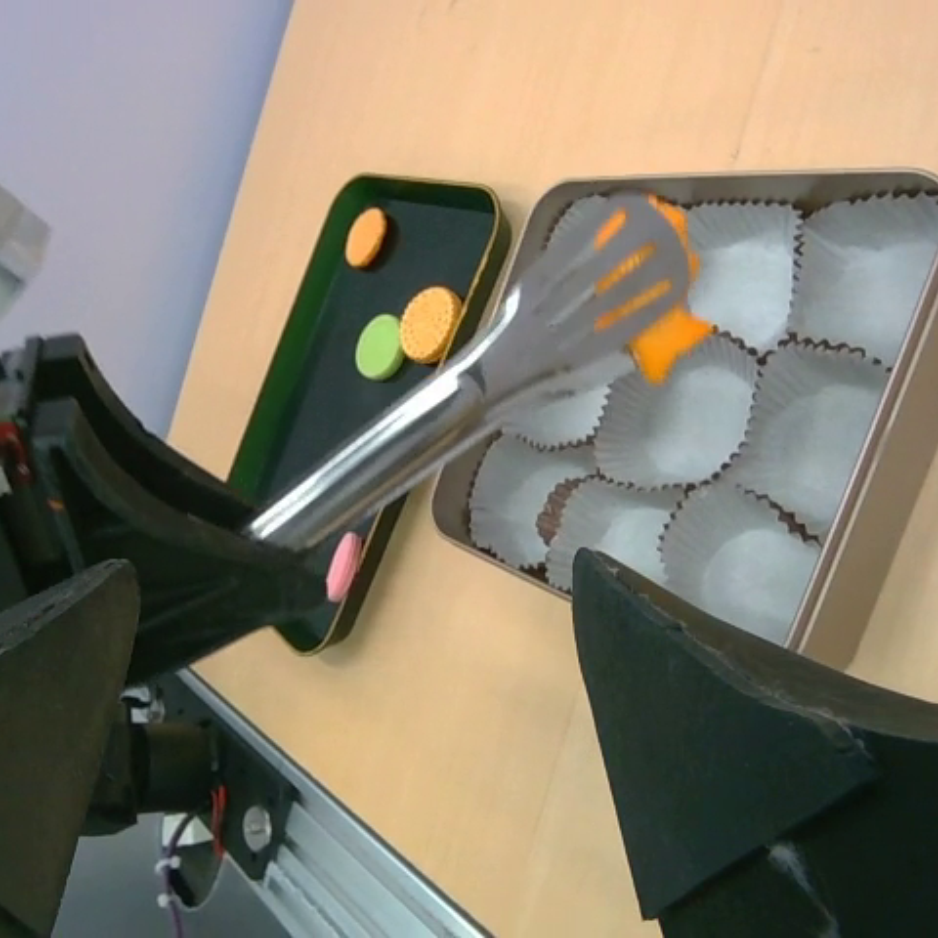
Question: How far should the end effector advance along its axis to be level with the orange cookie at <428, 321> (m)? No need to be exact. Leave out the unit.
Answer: 0.30

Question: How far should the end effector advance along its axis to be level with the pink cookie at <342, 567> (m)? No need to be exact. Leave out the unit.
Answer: 0.18

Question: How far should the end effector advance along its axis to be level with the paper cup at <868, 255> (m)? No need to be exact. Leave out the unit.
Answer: 0.17

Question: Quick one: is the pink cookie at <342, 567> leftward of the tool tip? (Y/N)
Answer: Y

